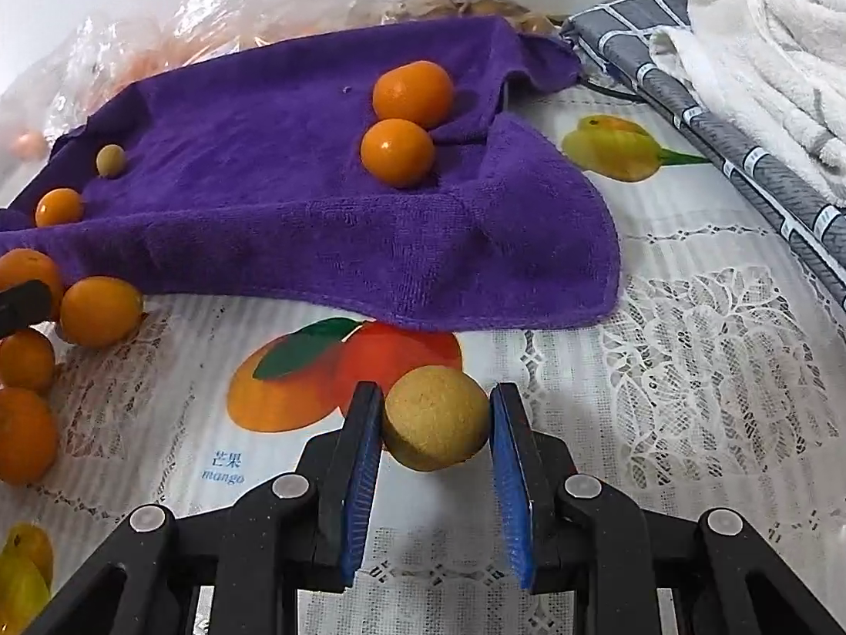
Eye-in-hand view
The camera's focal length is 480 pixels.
Q1. What's the grasp width for the tan round fruit located at 437,417?
1) 43 millimeters
2) 13 millimeters
3) 24 millimeters
4) 8 millimeters
A1. 3

Q2. For my depth test, please say which of the purple towel located at 244,187 and the white cloth located at 797,86 is the farther object.
1) the white cloth
2) the purple towel
A2. 2

Q3. i need the depth for the tan round fruit located at 437,417
1) 67 millimeters
2) 103 millimeters
3) 245 millimeters
4) 159 millimeters
A3. 2

Q4. What's the z-distance of the orange located at 416,93 from the camera?
1) 438 millimeters
2) 223 millimeters
A4. 2

